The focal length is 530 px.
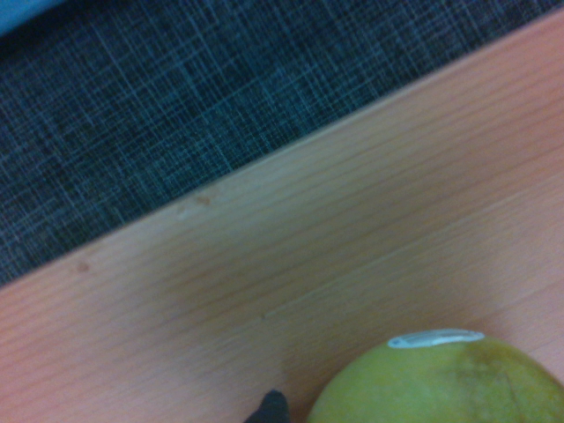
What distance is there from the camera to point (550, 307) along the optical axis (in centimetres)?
13.5

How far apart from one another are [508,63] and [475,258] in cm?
4.7

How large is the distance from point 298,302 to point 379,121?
0.048 m

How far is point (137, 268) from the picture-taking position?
5.10 inches

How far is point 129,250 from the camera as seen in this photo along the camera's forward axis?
12.9 centimetres

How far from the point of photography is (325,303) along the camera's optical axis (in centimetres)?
13.2

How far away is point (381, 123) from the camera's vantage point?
0.127 meters

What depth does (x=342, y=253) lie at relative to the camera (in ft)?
0.429

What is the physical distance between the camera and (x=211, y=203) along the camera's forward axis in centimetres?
12.7

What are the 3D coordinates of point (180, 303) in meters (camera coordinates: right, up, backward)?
(-0.025, -0.022, -0.131)

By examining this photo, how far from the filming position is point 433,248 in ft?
0.431

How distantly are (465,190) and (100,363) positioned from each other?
9.9 cm

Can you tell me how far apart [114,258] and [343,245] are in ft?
0.182

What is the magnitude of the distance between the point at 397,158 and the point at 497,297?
0.043 meters

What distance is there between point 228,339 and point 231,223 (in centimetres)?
2.9

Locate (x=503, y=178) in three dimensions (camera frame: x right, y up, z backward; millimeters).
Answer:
(54, 8, -130)

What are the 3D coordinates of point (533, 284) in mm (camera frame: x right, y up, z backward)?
(63, -18, -134)

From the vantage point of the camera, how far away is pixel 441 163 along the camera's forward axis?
0.129 meters
